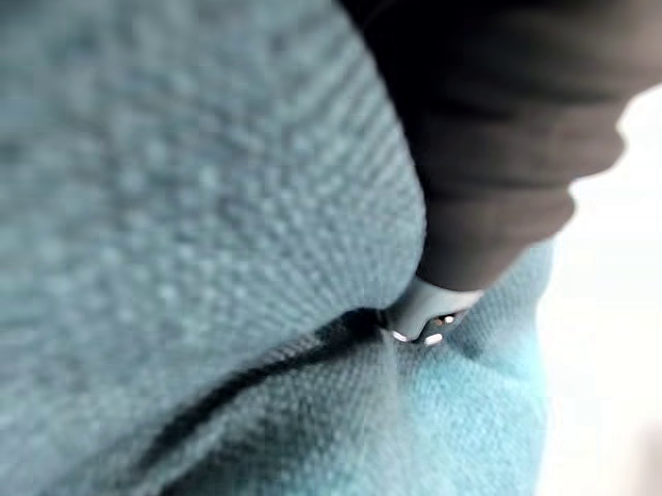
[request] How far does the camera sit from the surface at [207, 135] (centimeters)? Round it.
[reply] 4 centimeters.
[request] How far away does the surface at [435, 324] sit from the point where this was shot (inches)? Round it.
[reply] 3 inches.
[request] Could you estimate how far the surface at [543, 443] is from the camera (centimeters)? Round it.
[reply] 10 centimeters.
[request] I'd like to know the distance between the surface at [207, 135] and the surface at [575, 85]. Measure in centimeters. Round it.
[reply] 6 centimeters.
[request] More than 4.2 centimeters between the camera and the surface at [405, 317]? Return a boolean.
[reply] True
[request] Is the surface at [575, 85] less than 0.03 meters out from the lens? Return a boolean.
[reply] False
